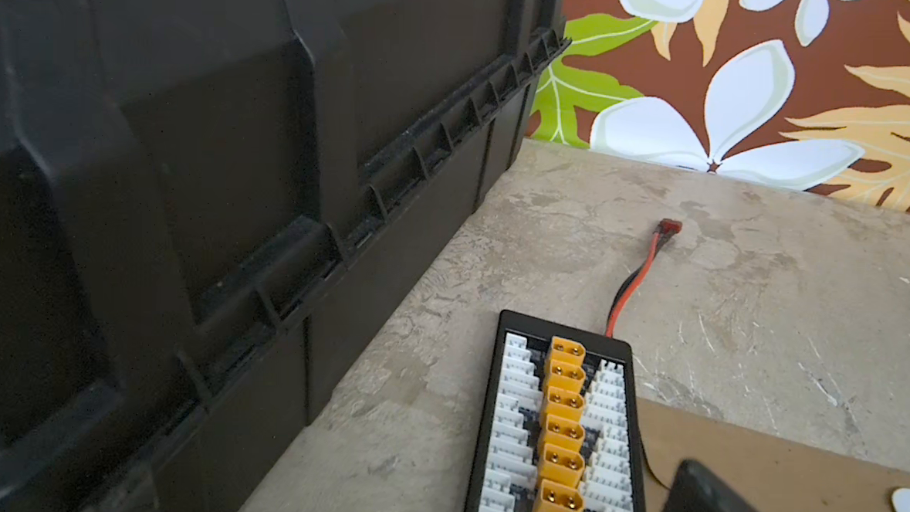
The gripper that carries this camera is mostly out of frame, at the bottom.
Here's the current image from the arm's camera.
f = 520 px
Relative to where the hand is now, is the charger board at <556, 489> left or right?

right

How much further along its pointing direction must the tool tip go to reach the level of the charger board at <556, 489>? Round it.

0.06 m

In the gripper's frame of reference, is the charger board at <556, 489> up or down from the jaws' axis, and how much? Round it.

0.09 m down

